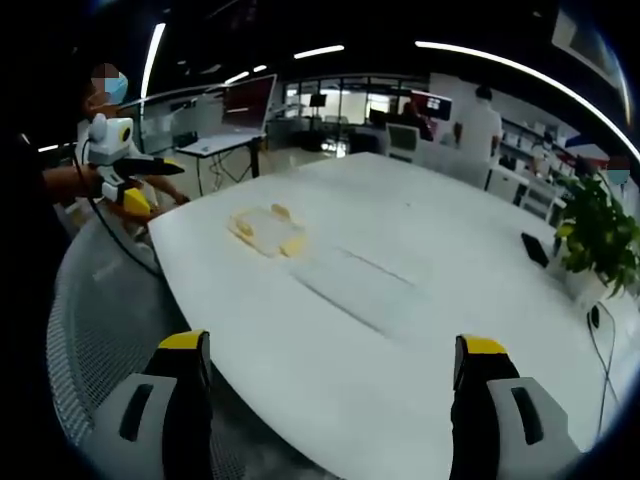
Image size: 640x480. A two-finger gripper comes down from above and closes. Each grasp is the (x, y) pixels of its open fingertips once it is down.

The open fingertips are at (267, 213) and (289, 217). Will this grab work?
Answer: No

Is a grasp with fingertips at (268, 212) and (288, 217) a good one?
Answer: No

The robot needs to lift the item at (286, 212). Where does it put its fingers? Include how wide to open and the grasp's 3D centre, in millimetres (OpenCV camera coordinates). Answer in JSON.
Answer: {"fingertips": [[271, 211], [293, 222]], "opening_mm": 75, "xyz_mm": [-105, -59, 457]}

